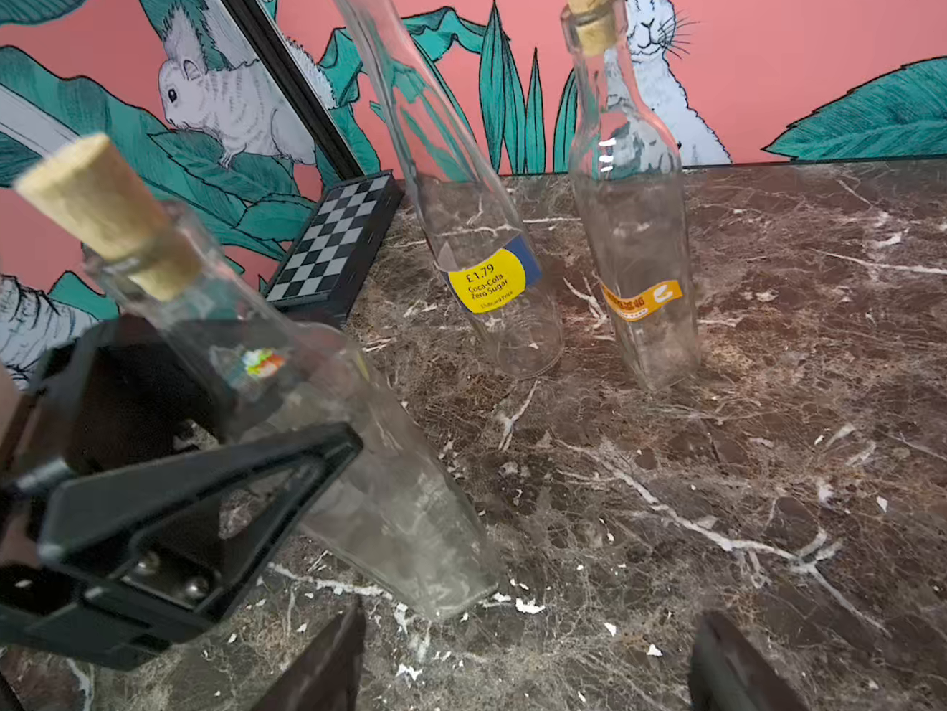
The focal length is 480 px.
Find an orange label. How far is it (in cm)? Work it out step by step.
Location: (631, 308)
Edge pixels: (607, 303), (674, 299)
Apparent size = √((674 - 607)² + (303 - 299)²) = 67 px
Actual size ≈ 4.3 cm
Distance from the camera = focal length · actual size / apparent size = 480 · 4.3 / 67 = 30.8 cm
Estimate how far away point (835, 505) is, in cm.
30.3
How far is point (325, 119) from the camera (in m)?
0.78
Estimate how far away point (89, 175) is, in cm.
11.1
